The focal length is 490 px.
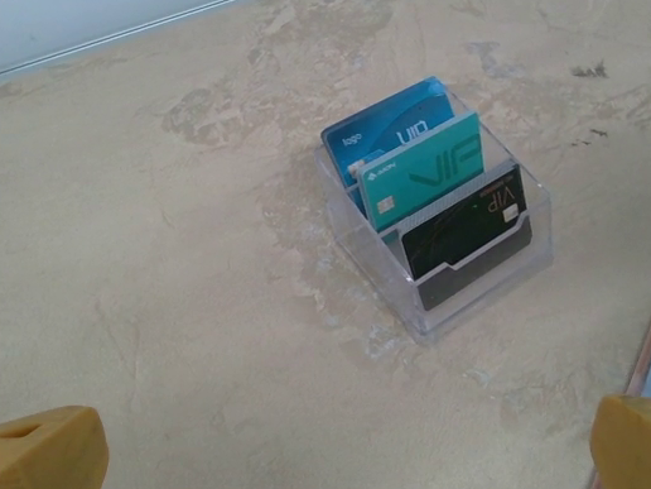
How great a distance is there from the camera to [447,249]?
278 mm

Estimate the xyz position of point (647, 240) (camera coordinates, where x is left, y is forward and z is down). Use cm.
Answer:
(-20.9, 31.0, -0.2)

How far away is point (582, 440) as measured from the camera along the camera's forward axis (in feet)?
0.810

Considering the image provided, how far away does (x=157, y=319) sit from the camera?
1.016ft

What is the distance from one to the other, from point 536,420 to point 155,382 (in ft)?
0.696

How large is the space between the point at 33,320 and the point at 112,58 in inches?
10.93

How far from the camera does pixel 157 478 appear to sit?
0.841 ft

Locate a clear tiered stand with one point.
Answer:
(464,301)

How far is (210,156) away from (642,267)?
31.4 centimetres

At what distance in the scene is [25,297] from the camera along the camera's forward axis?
1.076 ft

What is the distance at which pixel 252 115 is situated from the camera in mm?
411

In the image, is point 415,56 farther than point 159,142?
Yes

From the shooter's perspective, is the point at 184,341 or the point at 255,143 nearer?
the point at 184,341

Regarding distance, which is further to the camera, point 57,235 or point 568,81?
point 568,81

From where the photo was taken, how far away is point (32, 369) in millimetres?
298

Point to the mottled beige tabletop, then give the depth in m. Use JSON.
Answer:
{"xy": [193, 258], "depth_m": 0.333}

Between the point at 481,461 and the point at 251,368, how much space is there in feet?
0.439

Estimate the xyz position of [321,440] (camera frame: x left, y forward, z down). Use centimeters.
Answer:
(0.2, 26.0, 10.3)

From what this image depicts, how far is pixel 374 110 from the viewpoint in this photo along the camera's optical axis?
0.968 feet
